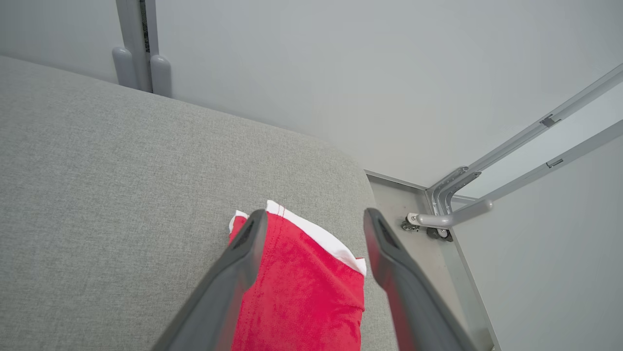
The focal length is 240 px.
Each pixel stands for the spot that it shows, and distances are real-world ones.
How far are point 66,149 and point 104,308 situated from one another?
17.0 centimetres

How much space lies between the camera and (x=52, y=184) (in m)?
0.213

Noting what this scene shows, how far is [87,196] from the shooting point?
0.220m

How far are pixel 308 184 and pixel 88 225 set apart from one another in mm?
244

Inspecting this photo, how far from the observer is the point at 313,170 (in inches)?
14.67

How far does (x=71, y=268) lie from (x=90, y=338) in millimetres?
58

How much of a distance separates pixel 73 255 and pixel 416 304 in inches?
10.24

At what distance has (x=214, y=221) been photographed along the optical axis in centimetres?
25.9

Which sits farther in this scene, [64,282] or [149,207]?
[149,207]

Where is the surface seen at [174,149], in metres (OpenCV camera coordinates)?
(-0.166, -0.055, 0.288)

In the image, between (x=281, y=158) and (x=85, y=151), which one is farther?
(x=281, y=158)

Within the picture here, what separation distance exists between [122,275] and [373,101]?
21.55 inches

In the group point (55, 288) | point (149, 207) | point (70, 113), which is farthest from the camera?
point (70, 113)

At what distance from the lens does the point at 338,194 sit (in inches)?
14.40

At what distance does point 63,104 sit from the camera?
264 mm

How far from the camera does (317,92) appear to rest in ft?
1.704

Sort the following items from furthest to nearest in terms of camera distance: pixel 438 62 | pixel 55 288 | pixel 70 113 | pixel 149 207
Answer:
pixel 438 62
pixel 70 113
pixel 149 207
pixel 55 288

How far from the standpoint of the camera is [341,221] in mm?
338

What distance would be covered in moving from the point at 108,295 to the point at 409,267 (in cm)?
23.3

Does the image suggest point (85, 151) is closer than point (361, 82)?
Yes

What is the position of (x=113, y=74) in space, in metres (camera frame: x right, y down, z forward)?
(-0.368, -0.223, 0.431)

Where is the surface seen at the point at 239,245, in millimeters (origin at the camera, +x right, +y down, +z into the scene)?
(-25, 18, 84)

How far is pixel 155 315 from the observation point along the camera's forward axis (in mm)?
196
